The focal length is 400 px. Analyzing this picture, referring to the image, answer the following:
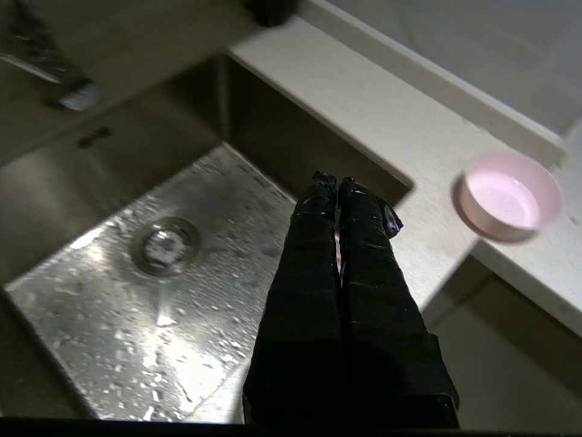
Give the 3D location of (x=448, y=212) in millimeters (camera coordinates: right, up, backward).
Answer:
(202, 8, -501)

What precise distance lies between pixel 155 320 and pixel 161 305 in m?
0.03

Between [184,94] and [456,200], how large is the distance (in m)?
0.44

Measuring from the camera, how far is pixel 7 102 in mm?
546

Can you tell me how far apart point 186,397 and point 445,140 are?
0.54 metres

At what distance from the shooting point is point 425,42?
57.5 centimetres

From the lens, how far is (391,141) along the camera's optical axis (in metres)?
0.56

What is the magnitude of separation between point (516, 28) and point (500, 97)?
0.09m

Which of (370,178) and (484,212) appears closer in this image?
(484,212)

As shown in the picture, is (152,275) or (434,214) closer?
(434,214)

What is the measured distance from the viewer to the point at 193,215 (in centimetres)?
72.4

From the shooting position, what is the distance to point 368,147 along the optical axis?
0.55 meters

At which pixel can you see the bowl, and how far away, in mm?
(510, 198), 517 mm

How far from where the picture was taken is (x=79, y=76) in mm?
522

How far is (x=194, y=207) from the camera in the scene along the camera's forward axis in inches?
28.84

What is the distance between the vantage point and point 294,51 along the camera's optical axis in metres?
0.65

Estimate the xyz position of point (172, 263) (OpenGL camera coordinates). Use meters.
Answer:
(-0.204, -0.077, -0.681)
